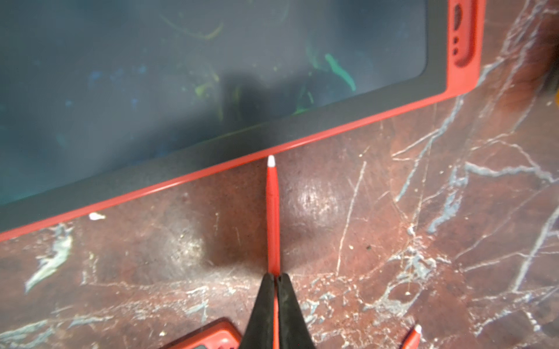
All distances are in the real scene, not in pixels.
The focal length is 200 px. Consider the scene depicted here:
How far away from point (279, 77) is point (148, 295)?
111mm

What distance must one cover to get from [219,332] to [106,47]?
0.410ft

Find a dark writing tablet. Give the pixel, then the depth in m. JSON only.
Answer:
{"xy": [211, 75], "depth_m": 0.070}

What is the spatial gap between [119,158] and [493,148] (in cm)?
17.2

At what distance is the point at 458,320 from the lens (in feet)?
0.44

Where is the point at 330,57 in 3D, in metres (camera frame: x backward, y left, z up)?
(-0.074, -0.021, 0.040)

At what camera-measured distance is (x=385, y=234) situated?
10.5cm

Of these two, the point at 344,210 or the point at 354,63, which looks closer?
the point at 354,63

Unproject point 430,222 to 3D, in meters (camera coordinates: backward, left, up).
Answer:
(-0.107, -0.085, -0.026)

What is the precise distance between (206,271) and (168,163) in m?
0.05

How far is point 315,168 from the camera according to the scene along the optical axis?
0.09 m

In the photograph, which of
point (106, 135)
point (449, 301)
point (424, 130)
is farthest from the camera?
point (449, 301)

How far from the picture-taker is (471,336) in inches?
5.60

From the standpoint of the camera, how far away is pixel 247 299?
0.10 m

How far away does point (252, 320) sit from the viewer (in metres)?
0.07

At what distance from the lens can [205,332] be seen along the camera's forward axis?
0.344 feet

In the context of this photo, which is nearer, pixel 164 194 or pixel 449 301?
pixel 164 194

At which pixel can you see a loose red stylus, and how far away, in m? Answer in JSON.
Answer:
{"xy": [414, 335], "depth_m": 0.128}

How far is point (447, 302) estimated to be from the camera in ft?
0.42
